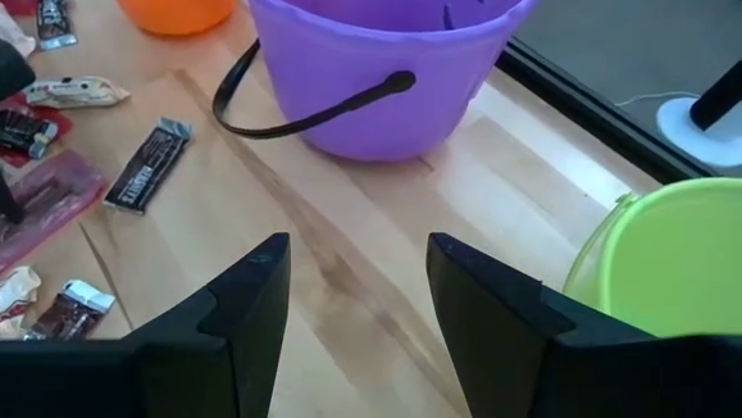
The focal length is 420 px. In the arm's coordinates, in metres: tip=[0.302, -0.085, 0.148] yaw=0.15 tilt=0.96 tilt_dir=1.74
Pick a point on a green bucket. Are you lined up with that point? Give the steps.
Green bucket: at (665, 264)
Going straight down, the gripper lands at: (356, 373)
Gap right in the picture: about 0.156 m
Gap up in the picture: about 0.038 m
Picture right, in the arm's axes = (cos(yaw), sin(yaw)) = (cos(0.15), sin(0.15)) = (0.989, 0.149)
Picture up, in the arm's axes = (-sin(yaw), cos(yaw)) = (-0.149, 0.989)
Move = gap right * picture right + gap up * picture up = 0.156 * (0.989, 0.149) + 0.038 * (-0.149, 0.989) = (0.149, 0.061) m
New position = tip + move = (0.302, -0.085) + (0.149, 0.061) = (0.451, -0.024) m
Length of the move = sqrt(0.149^2 + 0.061^2) = 0.161 m
Lined up (within 0.02 m)? 0.161 >= 0.02, so no
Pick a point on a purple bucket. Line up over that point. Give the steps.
Purple bucket: at (371, 46)
Going straight down, the gripper lands at: (356, 373)
Gap right in the picture: about 0.008 m
Gap up in the picture: about 0.120 m
Picture right, in the arm's axes = (cos(yaw), sin(yaw)) = (cos(0.15), sin(0.15)) = (0.989, 0.149)
Picture up, in the arm's axes = (-sin(yaw), cos(yaw)) = (-0.149, 0.989)
Move = gap right * picture right + gap up * picture up = 0.008 * (0.989, 0.149) + 0.120 * (-0.149, 0.989) = (-0.010, 0.120) m
New position = tip + move = (0.302, -0.085) + (-0.010, 0.120) = (0.292, 0.035) m
Length of the move = sqrt((-0.010)^2 + 0.120^2) = 0.120 m
Lined up before the move (within 0.02 m)? 0.120 >= 0.02, so no
